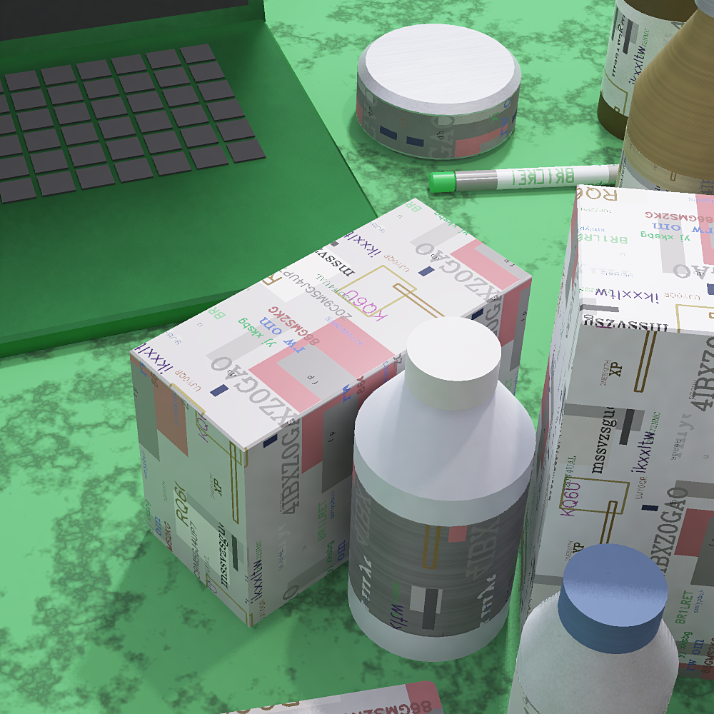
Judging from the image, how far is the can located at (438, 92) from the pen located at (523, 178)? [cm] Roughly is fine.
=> 6 cm
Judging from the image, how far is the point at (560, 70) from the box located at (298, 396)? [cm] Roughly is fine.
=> 40 cm
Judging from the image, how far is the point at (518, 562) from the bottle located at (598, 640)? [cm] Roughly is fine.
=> 14 cm
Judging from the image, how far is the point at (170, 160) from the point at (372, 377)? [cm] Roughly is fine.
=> 27 cm
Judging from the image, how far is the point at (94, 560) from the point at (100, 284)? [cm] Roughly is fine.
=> 15 cm
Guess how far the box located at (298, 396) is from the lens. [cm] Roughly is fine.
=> 49 cm
